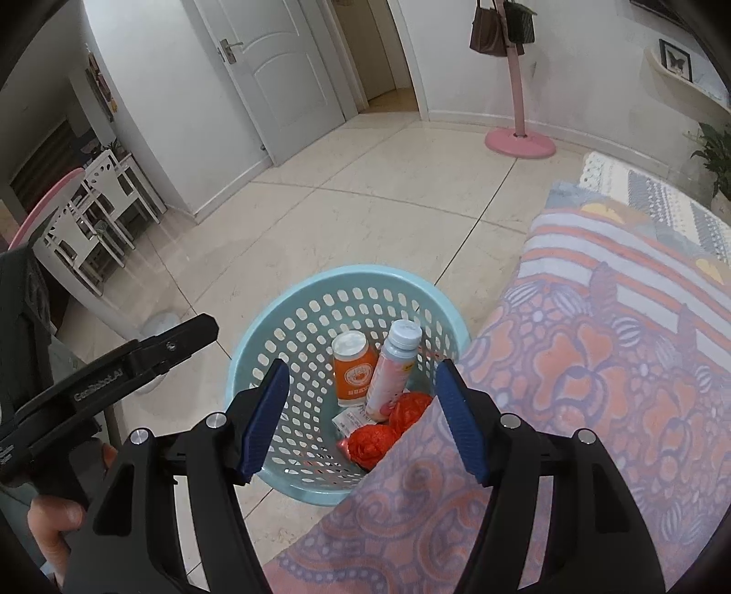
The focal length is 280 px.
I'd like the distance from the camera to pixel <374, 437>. Approx. 357 millimetres.
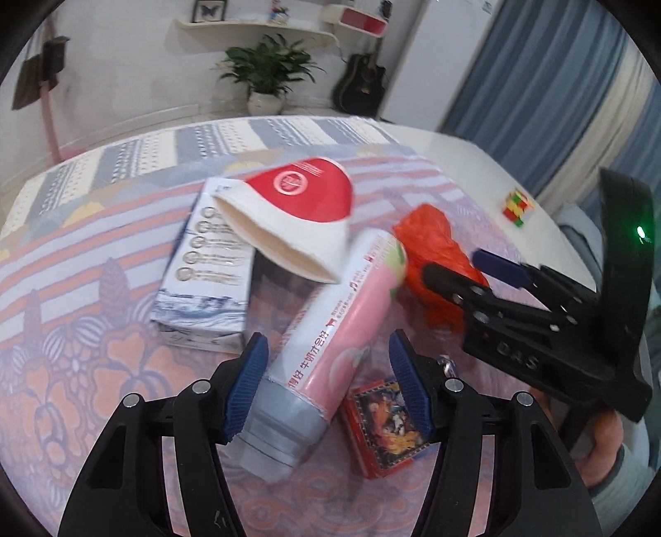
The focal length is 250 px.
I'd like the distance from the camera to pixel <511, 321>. Approx. 97 millimetres.
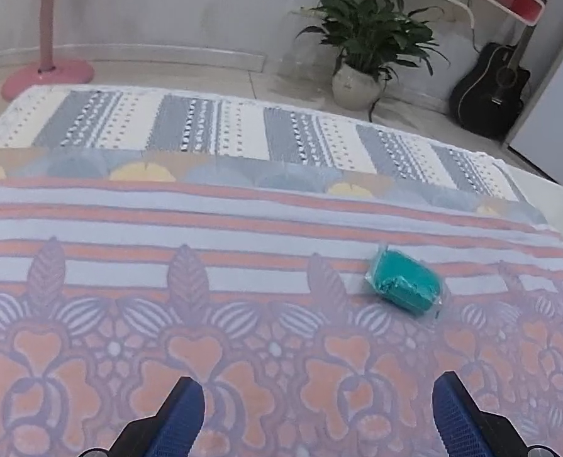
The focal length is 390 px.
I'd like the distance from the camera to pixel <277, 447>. Approx. 181 millimetres.
